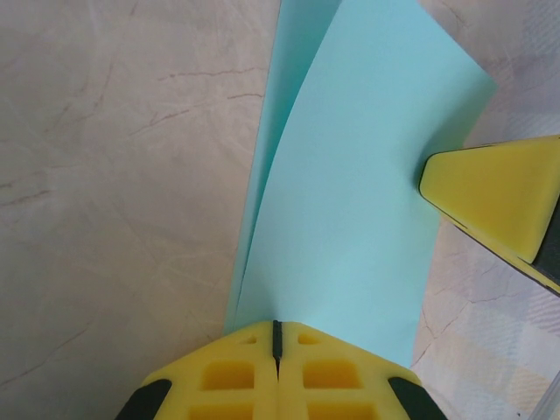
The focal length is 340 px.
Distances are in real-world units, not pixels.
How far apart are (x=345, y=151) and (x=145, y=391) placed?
0.073 metres

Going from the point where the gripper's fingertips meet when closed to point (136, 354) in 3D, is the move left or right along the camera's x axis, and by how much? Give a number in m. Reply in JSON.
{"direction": "left", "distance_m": 0.029}

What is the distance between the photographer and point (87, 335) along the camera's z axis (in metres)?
0.063

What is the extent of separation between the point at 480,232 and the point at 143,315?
9.5 centimetres

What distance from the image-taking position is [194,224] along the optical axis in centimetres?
7.2

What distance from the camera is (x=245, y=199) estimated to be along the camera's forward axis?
7.8cm

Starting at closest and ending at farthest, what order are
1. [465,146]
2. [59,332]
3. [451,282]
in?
[59,332]
[465,146]
[451,282]

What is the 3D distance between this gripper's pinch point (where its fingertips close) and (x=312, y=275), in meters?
0.020

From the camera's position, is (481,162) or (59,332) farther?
(481,162)

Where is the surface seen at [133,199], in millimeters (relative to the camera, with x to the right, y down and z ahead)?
(-26, -2, 63)

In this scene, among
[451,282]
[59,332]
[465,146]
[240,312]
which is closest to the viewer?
[59,332]

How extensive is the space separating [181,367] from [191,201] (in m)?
0.033

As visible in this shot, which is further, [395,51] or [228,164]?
[395,51]

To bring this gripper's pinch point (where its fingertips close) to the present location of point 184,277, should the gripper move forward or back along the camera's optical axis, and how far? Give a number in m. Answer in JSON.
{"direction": "back", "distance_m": 0.020}

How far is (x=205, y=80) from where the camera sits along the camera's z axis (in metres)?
0.066

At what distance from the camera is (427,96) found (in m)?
0.114

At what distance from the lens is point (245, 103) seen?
73mm

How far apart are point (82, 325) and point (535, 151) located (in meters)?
0.115

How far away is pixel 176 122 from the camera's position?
2.54 inches

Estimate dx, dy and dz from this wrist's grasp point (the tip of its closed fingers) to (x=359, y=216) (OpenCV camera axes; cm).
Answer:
(2.5, -3.4, 1.3)

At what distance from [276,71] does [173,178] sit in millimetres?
33

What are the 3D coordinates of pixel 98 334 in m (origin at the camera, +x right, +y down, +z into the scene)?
(-0.033, 0.023, 0.064)

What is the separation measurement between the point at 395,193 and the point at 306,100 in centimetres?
5.1

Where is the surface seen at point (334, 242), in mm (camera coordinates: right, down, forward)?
(18, 9, 102)

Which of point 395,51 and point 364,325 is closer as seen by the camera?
point 395,51

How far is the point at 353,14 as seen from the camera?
8.5cm

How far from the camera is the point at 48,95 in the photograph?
5.1 centimetres
